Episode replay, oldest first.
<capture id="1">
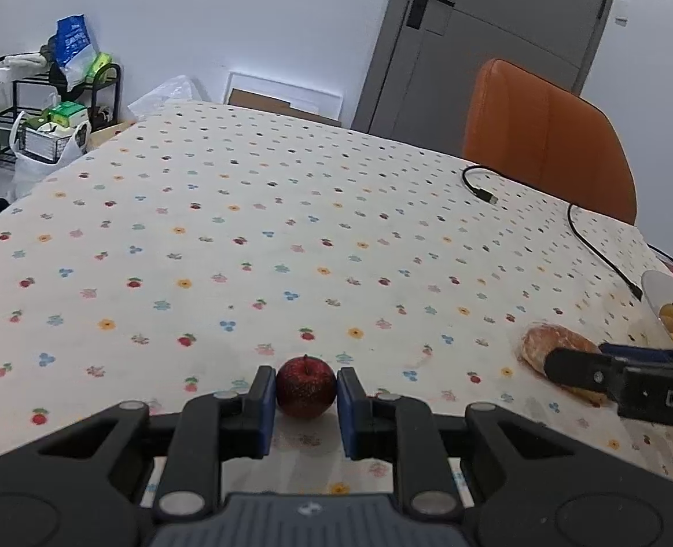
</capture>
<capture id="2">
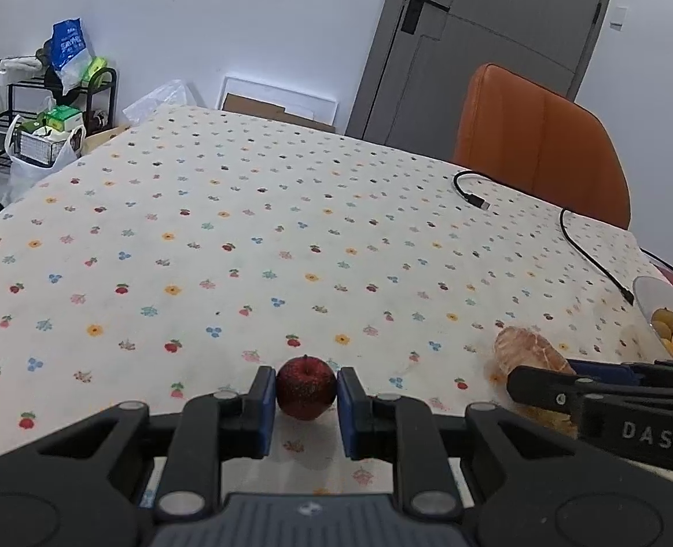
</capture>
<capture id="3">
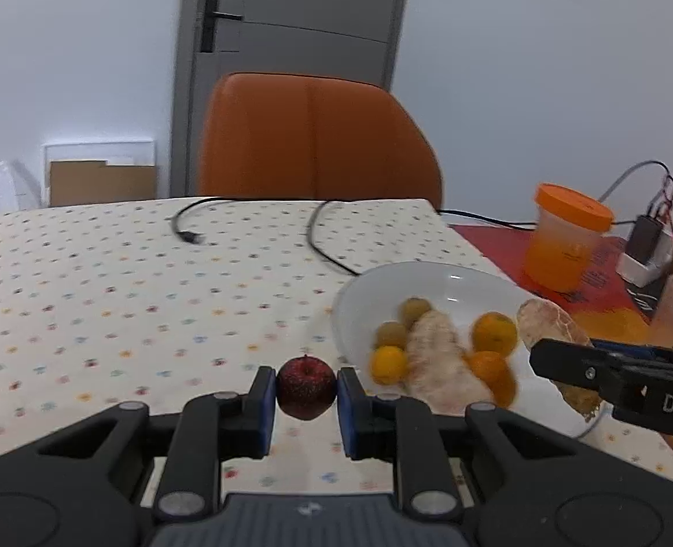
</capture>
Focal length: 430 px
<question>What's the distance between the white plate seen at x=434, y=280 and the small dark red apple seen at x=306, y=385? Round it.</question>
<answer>As the crow flies, the white plate seen at x=434, y=280 to the small dark red apple seen at x=306, y=385 is 24 cm.</answer>
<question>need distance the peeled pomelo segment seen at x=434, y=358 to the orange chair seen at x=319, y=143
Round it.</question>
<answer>Measured point to point, the peeled pomelo segment seen at x=434, y=358 and the orange chair seen at x=319, y=143 are 54 cm apart.</answer>
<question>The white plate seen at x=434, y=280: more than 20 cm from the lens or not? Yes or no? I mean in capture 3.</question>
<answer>yes</answer>
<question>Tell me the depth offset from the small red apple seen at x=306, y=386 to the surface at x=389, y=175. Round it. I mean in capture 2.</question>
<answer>The depth of the surface at x=389, y=175 minus the depth of the small red apple seen at x=306, y=386 comes out to 29 cm.</answer>
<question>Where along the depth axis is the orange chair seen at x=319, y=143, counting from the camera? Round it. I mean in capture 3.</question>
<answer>Measured from the camera, the orange chair seen at x=319, y=143 is 72 cm away.</answer>
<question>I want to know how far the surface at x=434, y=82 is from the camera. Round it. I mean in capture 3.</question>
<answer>The surface at x=434, y=82 appears at a camera distance of 143 cm.</answer>
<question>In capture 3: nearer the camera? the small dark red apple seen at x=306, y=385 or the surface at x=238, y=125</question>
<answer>Of the surface at x=238, y=125 and the small dark red apple seen at x=306, y=385, the one nearer the lens is the small dark red apple seen at x=306, y=385.</answer>
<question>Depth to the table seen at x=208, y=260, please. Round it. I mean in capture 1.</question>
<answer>From where the picture was taken, the table seen at x=208, y=260 is about 23 cm away.</answer>
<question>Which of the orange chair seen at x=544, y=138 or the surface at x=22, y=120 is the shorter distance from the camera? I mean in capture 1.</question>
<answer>Looking at the orange chair seen at x=544, y=138 and the surface at x=22, y=120, the camera sits closer to the orange chair seen at x=544, y=138.</answer>
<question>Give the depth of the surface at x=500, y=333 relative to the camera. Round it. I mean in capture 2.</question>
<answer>From where the picture was taken, the surface at x=500, y=333 is about 24 cm away.</answer>
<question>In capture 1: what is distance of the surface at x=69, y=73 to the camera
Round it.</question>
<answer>The distance from the camera to the surface at x=69, y=73 comes out to 129 cm.</answer>
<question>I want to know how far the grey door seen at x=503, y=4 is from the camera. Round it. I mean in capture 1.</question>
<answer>The camera is separated from the grey door seen at x=503, y=4 by 135 cm.</answer>
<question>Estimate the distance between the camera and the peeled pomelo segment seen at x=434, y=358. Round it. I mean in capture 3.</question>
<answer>Along the camera's viewing axis, the peeled pomelo segment seen at x=434, y=358 is 27 cm out.</answer>
